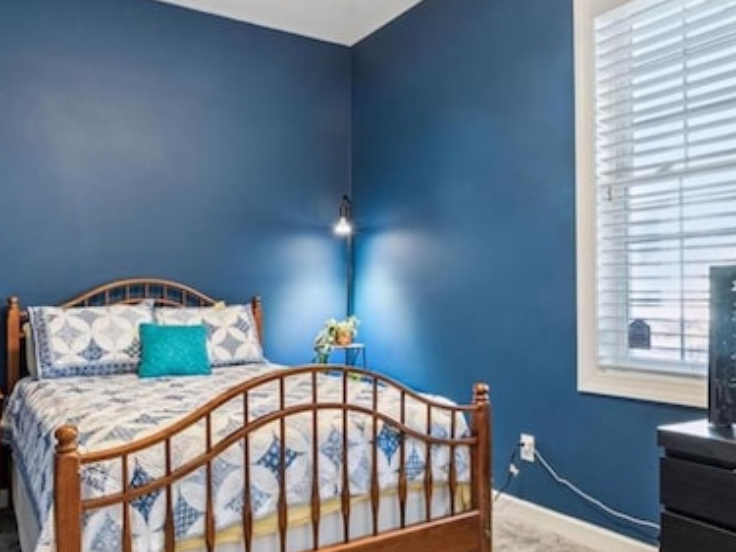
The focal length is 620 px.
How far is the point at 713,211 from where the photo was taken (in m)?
2.55

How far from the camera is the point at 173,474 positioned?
1.66 meters

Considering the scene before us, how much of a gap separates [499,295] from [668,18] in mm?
1450

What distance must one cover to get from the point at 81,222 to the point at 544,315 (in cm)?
262

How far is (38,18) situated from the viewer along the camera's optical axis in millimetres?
3434

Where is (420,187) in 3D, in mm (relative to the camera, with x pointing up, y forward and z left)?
(548, 3920, -317)

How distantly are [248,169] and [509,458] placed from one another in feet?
8.02

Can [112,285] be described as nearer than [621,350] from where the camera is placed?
No

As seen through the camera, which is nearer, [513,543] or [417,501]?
[417,501]

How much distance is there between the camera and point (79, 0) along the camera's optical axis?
3564 mm

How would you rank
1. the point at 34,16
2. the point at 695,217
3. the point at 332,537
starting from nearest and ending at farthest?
the point at 332,537 → the point at 695,217 → the point at 34,16

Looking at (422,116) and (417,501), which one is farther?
(422,116)

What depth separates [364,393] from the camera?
241 cm

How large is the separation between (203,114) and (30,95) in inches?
40.4

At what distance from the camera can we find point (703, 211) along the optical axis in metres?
2.58

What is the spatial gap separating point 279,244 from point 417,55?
4.97 feet

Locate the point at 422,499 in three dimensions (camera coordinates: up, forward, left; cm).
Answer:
(-80, 223, -19)

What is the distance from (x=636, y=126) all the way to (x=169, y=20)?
282cm

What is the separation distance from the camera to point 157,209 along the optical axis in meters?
3.80

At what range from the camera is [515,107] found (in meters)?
3.28

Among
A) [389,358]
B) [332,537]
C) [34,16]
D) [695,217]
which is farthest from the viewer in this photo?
[389,358]

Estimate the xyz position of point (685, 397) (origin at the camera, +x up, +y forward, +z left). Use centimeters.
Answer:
(-47, 249, -122)

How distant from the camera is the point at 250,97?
13.8 feet
